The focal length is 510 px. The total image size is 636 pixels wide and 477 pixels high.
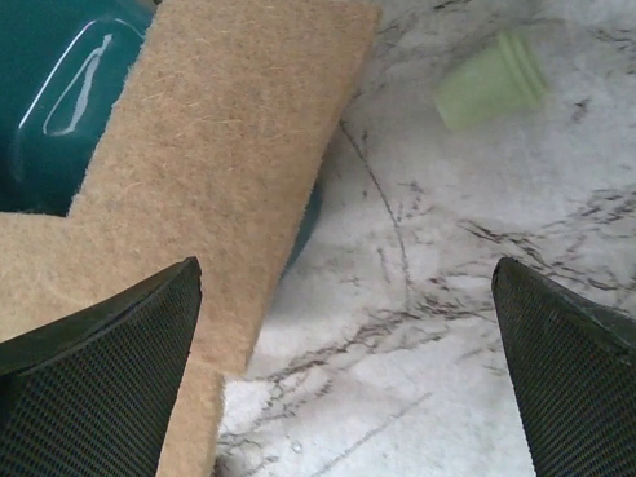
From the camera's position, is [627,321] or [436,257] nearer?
[627,321]

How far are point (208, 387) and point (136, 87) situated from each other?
0.125 metres

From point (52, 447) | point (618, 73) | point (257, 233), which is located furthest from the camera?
point (618, 73)

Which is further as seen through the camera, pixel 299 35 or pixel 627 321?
pixel 299 35

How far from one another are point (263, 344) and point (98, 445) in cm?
17.9

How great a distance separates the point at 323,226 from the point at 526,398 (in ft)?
0.509

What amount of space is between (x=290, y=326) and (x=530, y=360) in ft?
0.536

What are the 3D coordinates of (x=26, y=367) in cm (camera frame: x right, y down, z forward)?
(-4.2, 1.9, 7.7)

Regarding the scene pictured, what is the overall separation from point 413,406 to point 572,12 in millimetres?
195

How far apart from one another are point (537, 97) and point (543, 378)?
0.135m

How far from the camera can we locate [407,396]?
238 mm

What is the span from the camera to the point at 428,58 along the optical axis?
0.243 metres

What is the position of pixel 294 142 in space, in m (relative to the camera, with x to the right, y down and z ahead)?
(-0.009, -0.035, 0.185)

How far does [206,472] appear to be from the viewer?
0.195m

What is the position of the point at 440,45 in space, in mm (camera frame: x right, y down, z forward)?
(60, -95, 241)

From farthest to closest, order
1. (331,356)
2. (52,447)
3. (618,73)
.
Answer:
(331,356) > (618,73) > (52,447)

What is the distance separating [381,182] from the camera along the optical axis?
0.250m

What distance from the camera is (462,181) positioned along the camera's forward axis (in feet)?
0.765

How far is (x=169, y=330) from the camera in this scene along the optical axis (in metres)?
0.127

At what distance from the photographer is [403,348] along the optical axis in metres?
0.240

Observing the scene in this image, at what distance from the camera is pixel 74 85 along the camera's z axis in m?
0.338

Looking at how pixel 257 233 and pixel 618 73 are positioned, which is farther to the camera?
pixel 618 73

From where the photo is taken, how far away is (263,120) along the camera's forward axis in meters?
0.192
